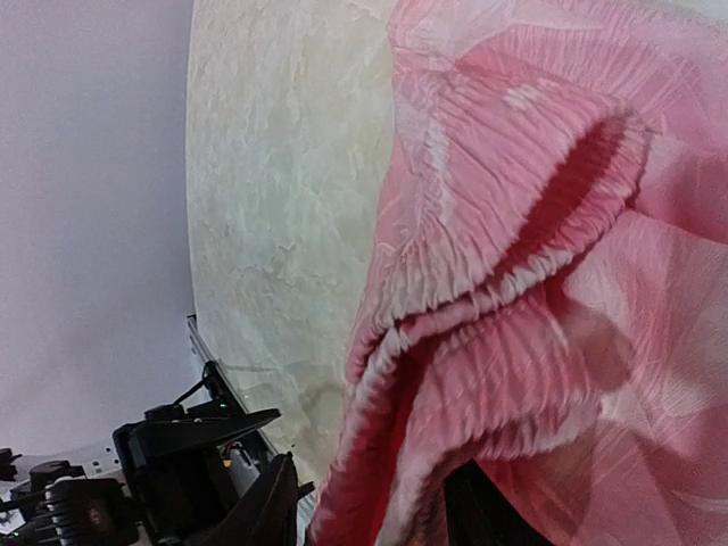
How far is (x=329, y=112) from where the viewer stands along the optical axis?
217mm

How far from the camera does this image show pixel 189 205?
0.51 m

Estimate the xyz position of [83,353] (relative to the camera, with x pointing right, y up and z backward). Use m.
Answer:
(-0.479, -0.139, -0.528)

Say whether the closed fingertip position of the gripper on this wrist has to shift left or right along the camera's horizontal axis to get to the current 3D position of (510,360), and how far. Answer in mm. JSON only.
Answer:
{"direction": "right", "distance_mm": 42}

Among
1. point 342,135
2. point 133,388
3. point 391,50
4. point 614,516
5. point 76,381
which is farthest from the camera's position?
point 133,388

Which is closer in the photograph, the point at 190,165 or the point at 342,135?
the point at 342,135

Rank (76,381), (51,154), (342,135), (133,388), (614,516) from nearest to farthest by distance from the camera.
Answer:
(614,516)
(342,135)
(51,154)
(76,381)
(133,388)

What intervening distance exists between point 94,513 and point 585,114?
0.752ft

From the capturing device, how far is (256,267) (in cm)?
34.3

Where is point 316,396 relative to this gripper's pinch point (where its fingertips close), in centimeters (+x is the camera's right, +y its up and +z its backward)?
(-4.1, -4.7, -20.6)

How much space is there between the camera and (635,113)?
0.09 metres

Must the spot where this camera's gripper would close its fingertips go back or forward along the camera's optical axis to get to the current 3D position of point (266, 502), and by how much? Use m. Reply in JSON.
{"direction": "back", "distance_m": 0.025}

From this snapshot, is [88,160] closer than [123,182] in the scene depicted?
Yes

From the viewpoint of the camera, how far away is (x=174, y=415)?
1.496 ft

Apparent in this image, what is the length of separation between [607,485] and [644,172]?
117 millimetres

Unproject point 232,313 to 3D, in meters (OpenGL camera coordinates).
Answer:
(-0.154, -0.049, -0.431)

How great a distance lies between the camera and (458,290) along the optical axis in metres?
0.11

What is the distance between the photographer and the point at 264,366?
1.257 feet

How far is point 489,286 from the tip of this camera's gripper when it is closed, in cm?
6.3

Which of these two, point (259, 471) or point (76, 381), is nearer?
point (259, 471)

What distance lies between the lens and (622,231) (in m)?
0.10

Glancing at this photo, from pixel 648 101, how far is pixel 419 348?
0.346ft

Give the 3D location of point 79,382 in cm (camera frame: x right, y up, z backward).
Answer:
(-50.7, -19.7, -53.8)

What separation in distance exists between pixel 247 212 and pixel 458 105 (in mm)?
254

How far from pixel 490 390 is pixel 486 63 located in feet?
0.37

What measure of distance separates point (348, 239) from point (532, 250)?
5.16 inches

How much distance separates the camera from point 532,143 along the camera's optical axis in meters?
0.11
